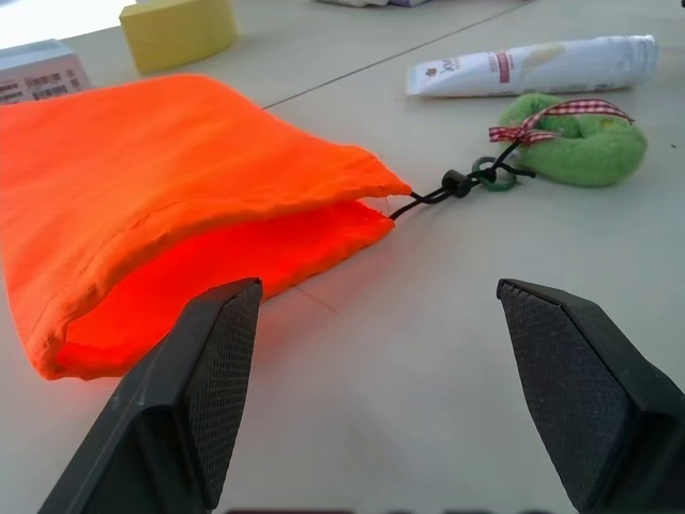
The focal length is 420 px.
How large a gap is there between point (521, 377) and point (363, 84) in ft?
0.948

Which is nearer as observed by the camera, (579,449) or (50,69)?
(579,449)

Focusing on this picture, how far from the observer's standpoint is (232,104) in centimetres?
24.3

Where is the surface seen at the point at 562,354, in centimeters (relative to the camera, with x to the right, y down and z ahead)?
(4.0, 1.8, 7.6)

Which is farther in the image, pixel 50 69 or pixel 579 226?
pixel 50 69

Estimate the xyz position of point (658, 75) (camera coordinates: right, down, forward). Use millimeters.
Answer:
(229, -133, 302)

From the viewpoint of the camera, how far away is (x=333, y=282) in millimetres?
168

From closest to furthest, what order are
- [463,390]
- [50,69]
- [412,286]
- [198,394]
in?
[198,394] < [463,390] < [412,286] < [50,69]

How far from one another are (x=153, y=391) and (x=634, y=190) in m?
0.225

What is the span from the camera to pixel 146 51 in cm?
39.3

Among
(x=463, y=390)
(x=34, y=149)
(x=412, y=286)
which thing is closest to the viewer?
(x=463, y=390)

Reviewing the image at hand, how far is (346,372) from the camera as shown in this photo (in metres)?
0.137

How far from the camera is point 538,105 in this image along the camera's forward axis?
223 mm

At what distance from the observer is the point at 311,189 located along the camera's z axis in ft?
0.561

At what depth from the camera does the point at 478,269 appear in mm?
169

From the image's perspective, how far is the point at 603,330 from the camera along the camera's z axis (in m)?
0.071

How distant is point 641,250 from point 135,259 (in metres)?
0.189

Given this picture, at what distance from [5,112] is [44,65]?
0.135 m

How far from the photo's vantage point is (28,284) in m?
0.137

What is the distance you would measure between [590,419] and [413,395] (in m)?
0.064

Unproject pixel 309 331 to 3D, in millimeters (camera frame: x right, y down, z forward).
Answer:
(-12, 26, 150)

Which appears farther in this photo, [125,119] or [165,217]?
[125,119]

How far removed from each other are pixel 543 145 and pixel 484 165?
3.0cm
